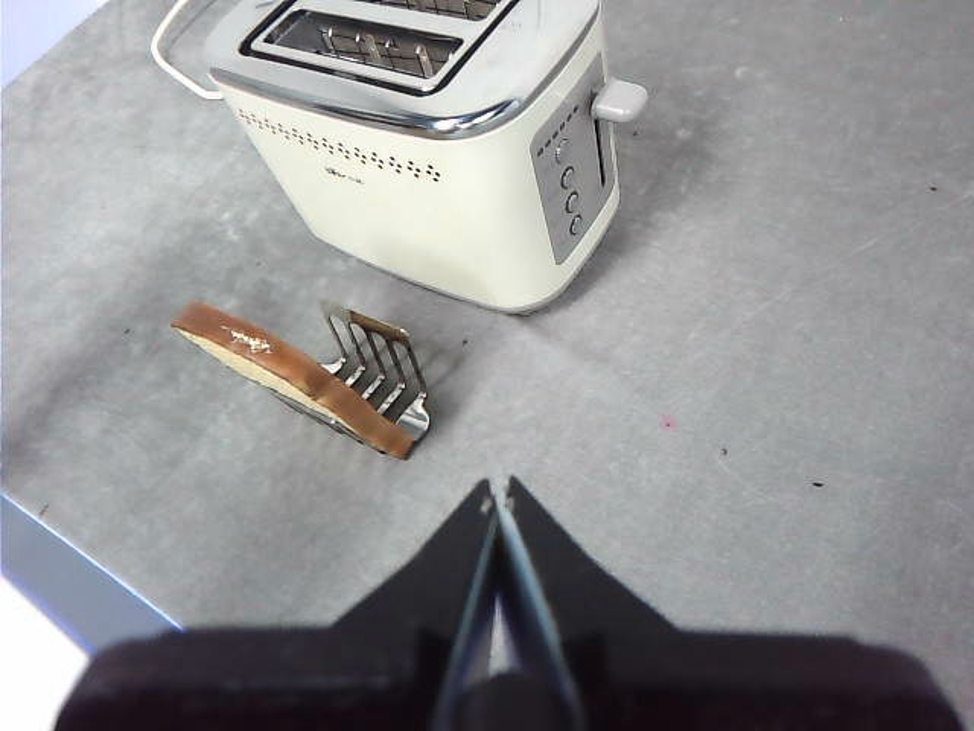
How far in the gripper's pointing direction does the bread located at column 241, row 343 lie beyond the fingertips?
0.23m

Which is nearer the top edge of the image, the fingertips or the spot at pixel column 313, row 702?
the fingertips

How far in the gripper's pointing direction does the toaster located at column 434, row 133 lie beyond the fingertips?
0.27m

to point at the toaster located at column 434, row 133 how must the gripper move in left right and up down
left by 0.03m / up by 0.05m

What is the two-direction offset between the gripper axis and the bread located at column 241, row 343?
left by 0.13m / down by 0.05m

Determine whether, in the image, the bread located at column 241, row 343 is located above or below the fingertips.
above

